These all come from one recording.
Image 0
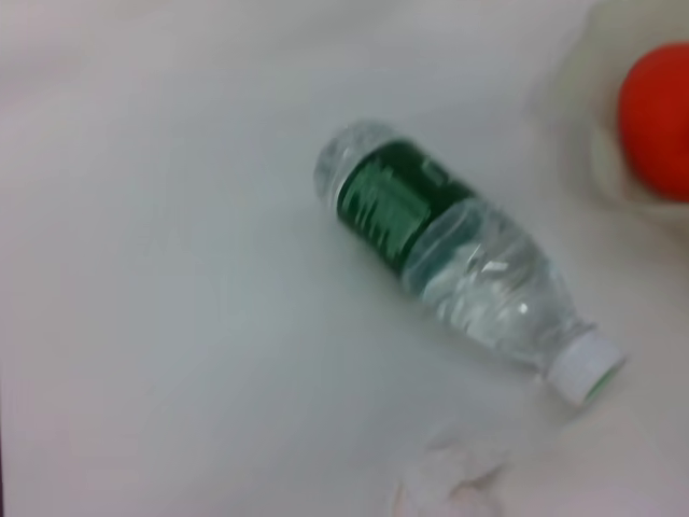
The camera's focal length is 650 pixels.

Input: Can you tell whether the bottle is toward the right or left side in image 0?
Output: right
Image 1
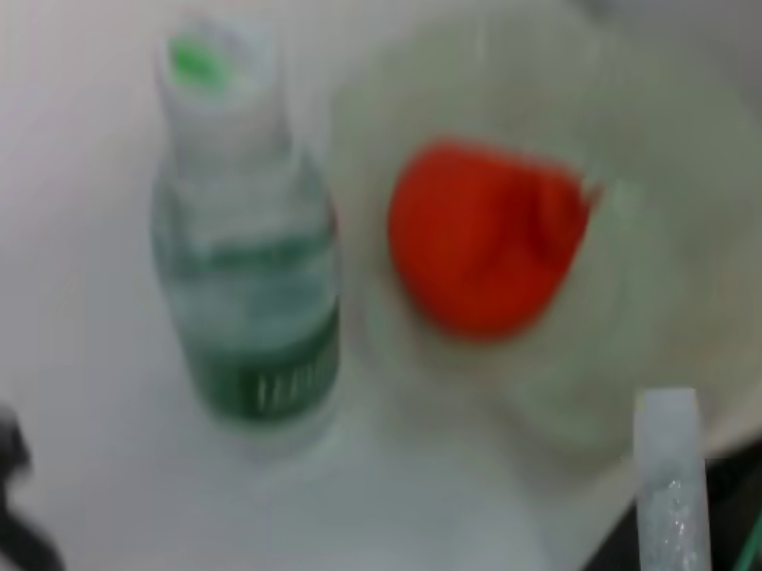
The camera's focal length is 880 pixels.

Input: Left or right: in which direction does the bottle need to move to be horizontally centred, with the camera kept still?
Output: right
